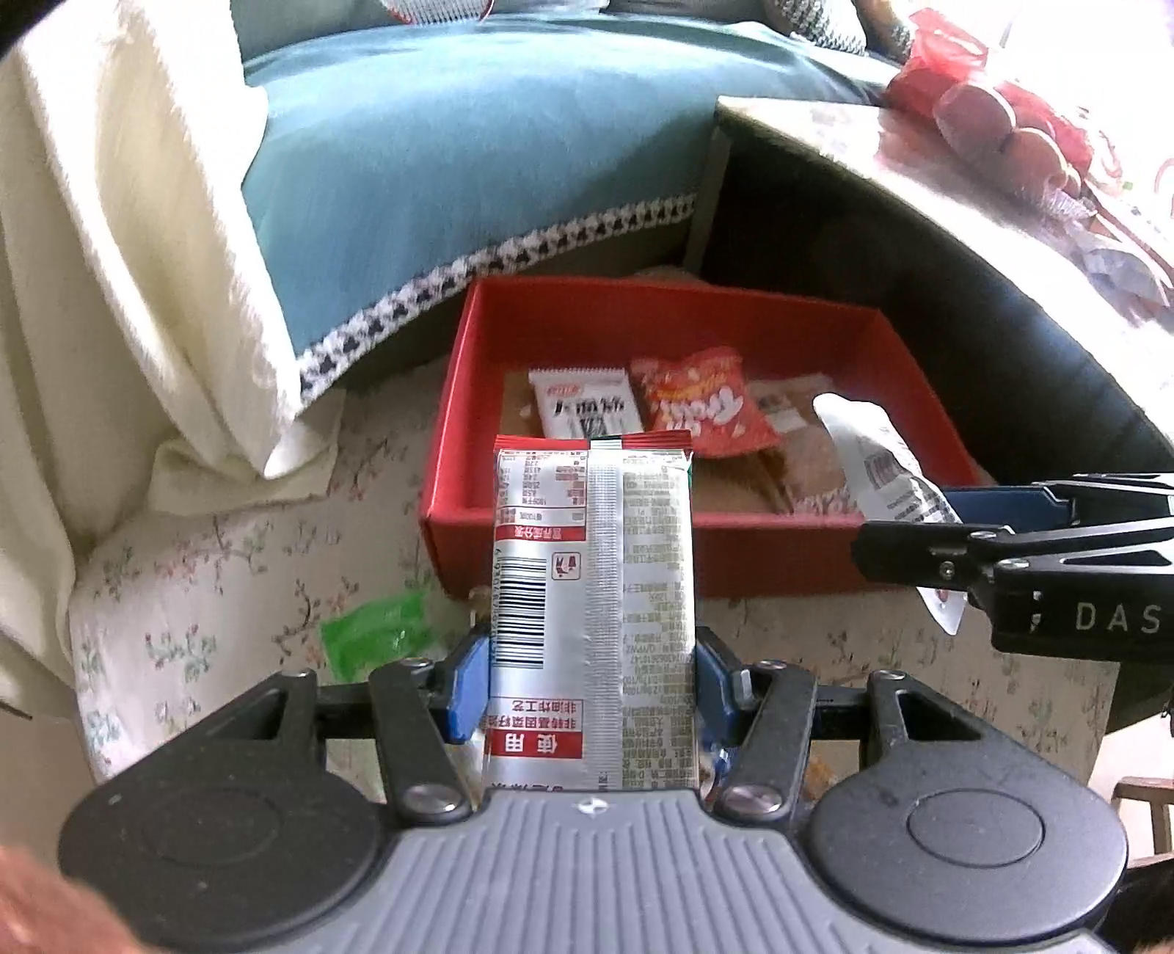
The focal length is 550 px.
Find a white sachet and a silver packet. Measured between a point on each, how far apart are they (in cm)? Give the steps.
White sachet: at (584, 404), depth ~ 31.8 cm
Silver packet: at (595, 588), depth ~ 14.2 cm
Offset in the image plane ~ 8.2 cm
Depth offset = 31.8 - 14.2 = 17.6 cm
Total distance = sqrt(offset in the image plane**2 + depth offset**2) = sqrt(8.2**2 + 17.6**2) = 19.4 cm
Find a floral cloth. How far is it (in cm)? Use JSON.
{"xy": [221, 558], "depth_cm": 25.5}
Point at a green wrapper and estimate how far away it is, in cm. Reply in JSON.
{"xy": [378, 632], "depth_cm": 22.3}
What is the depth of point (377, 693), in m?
0.087
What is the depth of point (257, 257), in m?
0.187
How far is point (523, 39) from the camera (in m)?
0.425
